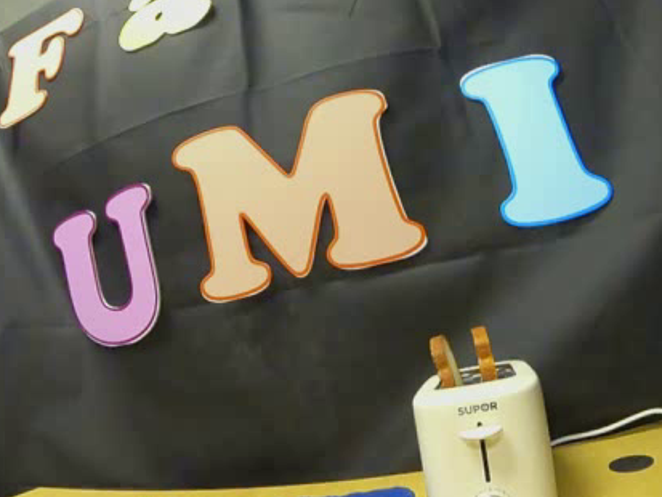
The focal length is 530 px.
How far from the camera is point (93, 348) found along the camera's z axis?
2.971 ft

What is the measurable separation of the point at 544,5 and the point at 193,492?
3.840 feet

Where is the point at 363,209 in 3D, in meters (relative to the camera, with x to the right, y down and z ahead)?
(0.051, -0.072, 0.828)

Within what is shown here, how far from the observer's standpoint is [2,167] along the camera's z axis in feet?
3.58

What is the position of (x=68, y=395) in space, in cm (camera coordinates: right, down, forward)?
(-52.9, 31.7, 89.7)

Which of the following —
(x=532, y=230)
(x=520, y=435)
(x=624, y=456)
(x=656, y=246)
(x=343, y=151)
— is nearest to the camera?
(x=520, y=435)

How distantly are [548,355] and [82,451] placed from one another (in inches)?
34.38

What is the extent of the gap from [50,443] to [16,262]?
45.2cm

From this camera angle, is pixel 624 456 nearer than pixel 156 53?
Yes

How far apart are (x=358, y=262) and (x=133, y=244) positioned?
42.6 cm

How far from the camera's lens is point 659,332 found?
61.7cm

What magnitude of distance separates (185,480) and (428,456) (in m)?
0.57

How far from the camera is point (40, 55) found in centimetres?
119.2

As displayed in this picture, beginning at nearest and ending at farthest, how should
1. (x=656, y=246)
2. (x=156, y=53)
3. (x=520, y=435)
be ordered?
(x=520, y=435) → (x=656, y=246) → (x=156, y=53)

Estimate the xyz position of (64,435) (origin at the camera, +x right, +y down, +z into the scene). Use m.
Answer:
(-0.543, 0.411, 0.879)

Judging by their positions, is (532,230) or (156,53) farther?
(156,53)

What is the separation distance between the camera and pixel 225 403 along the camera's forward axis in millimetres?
823

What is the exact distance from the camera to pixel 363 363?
30.82 inches

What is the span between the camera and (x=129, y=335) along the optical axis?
2.904 ft

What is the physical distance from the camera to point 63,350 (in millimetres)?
921

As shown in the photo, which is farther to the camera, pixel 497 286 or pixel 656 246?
pixel 497 286

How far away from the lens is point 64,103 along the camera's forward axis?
1.09 metres

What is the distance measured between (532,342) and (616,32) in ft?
2.09
